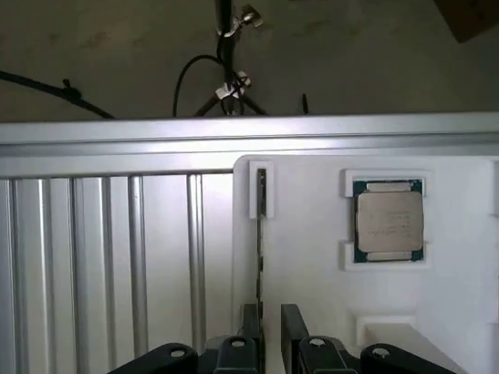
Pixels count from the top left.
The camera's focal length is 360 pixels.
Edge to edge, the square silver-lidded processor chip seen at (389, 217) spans 4.2 cm.
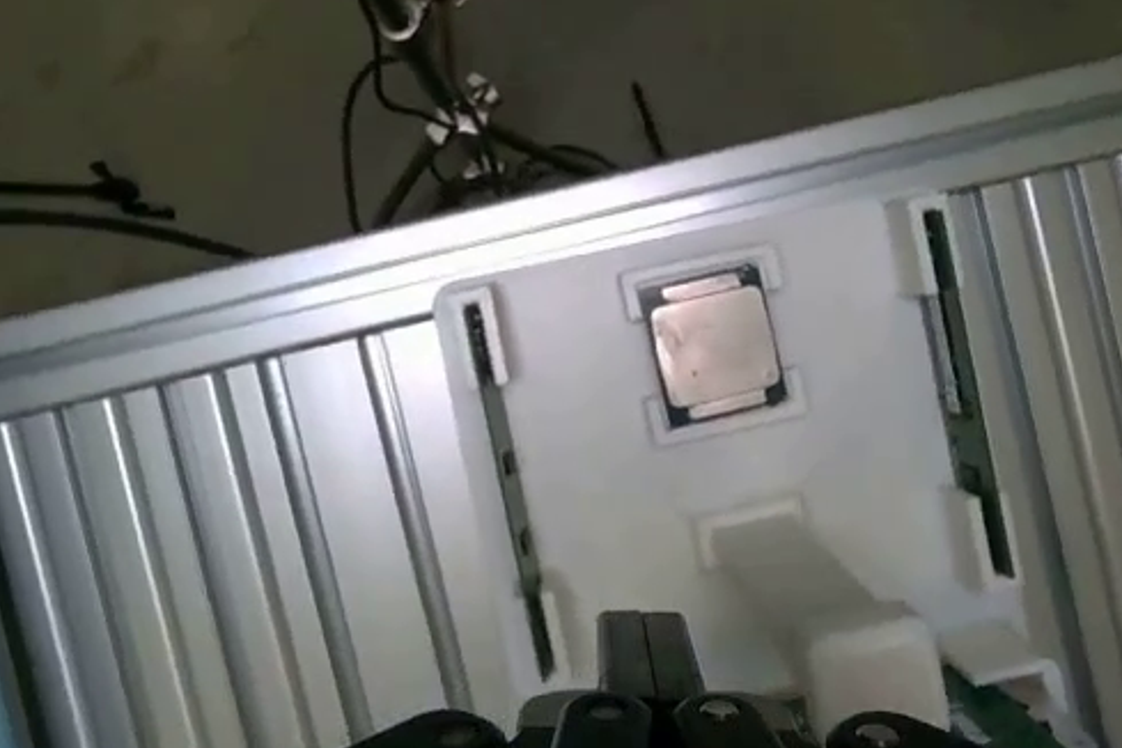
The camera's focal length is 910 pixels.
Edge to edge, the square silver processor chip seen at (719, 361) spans 4.3 cm.
